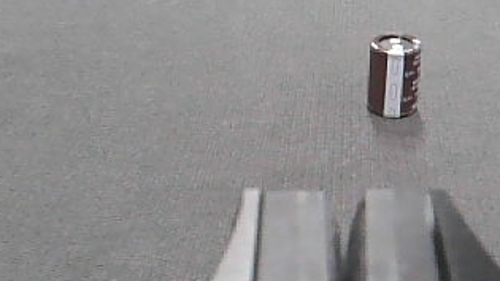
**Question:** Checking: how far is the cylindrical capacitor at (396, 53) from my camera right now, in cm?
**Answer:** 45.5cm from the camera.

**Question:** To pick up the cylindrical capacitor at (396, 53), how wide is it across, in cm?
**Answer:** It measures about 2.9cm.

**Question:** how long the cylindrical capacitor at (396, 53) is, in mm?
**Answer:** 49mm.

